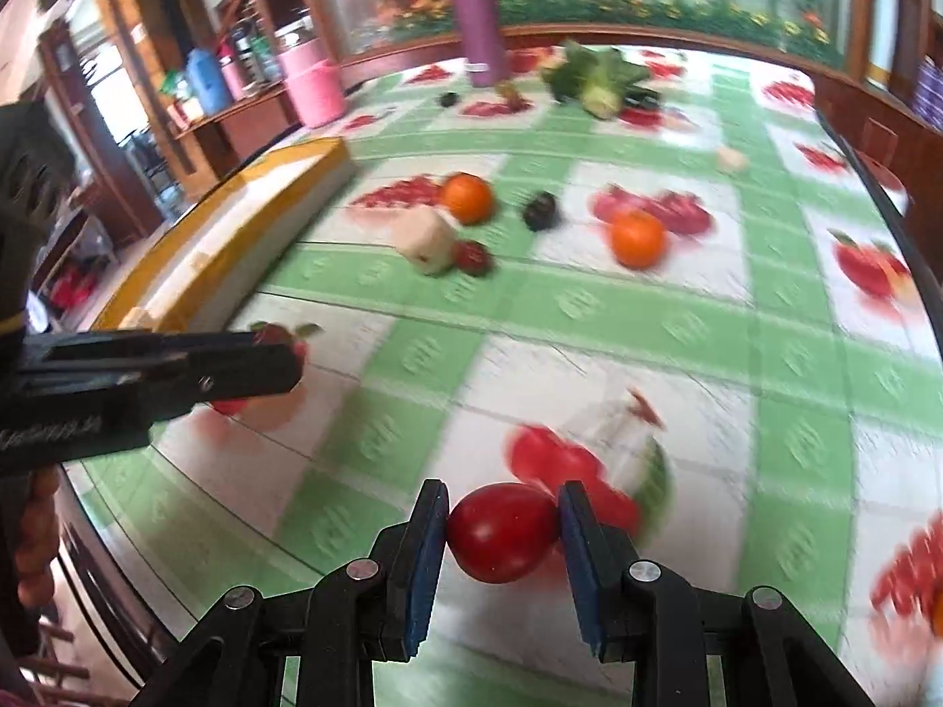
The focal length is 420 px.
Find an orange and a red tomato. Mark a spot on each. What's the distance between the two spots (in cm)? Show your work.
Orange: at (638, 236), depth: about 20.6 cm
Red tomato: at (502, 529), depth: about 10.5 cm
Gap across the image: about 14.0 cm
Depth gap = 20.6 - 10.5 = 10.1 cm
Straight-line distance = sqrt(gap across the image^2 + depth gap^2) = sqrt(14.0^2 + 10.1^2) = 17.3 cm
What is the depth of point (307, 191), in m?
0.29
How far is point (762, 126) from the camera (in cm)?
33.4
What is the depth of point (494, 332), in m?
0.21
